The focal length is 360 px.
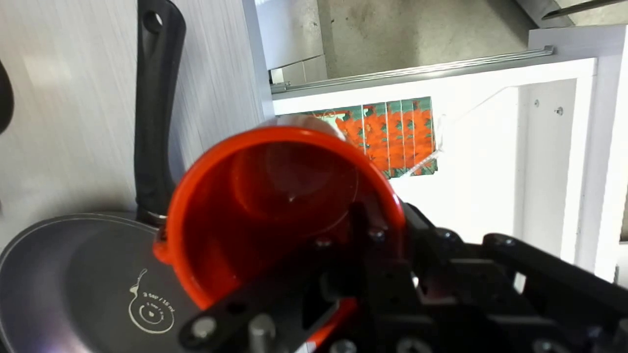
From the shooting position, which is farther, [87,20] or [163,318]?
[163,318]

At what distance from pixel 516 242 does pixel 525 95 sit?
399 millimetres

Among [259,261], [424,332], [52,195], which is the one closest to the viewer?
[424,332]

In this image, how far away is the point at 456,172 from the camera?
507 millimetres

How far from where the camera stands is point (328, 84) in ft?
1.517

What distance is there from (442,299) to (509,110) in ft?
1.392

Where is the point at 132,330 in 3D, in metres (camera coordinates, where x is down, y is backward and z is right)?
(0.199, -0.464, -0.233)

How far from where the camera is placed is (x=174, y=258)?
142 millimetres

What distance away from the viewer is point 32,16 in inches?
13.03

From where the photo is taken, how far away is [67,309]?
0.441 metres

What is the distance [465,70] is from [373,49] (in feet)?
2.754

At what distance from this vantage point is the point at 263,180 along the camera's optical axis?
207 mm

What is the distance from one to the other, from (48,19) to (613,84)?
0.513 meters

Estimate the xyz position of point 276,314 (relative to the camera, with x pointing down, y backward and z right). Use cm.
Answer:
(3.6, -9.3, -1.0)

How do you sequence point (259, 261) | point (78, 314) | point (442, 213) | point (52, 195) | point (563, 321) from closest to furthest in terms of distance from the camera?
point (563, 321) < point (259, 261) < point (52, 195) < point (78, 314) < point (442, 213)

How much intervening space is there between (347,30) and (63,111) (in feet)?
3.218

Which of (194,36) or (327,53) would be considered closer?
(194,36)

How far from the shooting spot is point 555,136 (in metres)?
0.394

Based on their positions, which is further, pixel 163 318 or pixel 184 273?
pixel 163 318

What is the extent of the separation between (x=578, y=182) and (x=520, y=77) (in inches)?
4.92

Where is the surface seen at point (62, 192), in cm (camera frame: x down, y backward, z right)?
(1.8, -39.9, -27.9)

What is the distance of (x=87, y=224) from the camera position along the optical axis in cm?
37.7

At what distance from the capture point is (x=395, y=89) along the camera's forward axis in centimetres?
38.0
